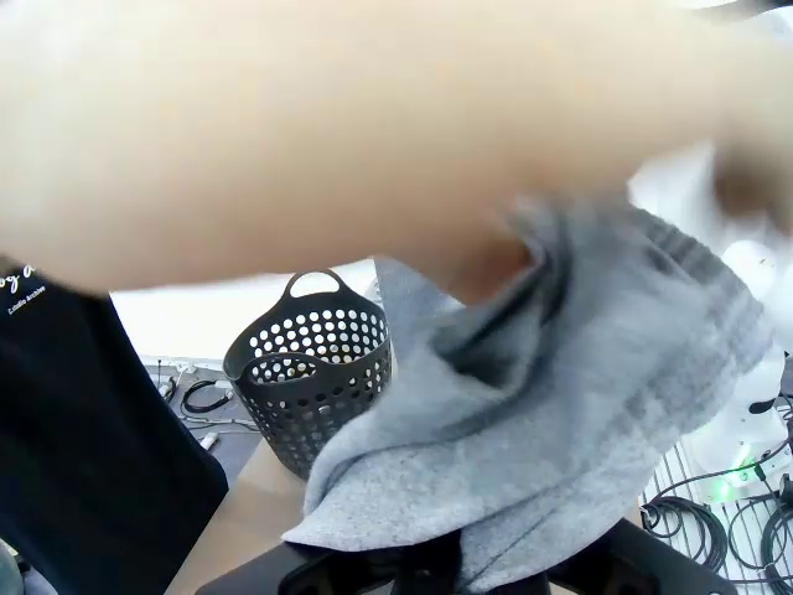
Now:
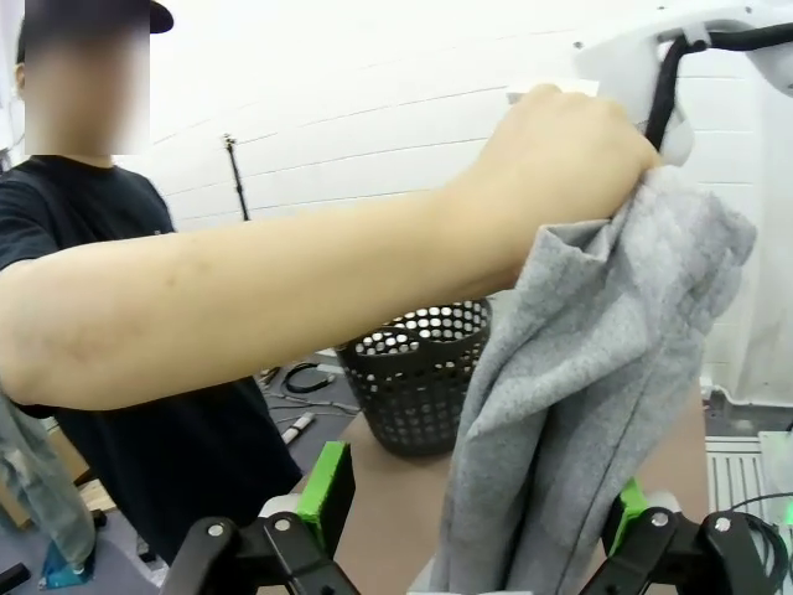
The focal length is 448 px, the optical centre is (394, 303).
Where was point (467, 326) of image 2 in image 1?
[366, 339]
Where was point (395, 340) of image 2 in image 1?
[290, 365]
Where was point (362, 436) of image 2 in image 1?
[271, 463]
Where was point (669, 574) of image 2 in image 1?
on the gripper
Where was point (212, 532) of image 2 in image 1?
on the gripper
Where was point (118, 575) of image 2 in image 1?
out of view
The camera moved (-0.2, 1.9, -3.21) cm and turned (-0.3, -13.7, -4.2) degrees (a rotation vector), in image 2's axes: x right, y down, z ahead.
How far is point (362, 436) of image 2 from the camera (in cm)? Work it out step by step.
In image 1: (271, 463)
Lens distortion: too large to triangulate
Depth by eye: about 72.3 cm
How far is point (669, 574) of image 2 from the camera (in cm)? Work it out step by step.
In image 1: it moves with the camera, so can't triangulate
Depth by eye: about 7.8 cm
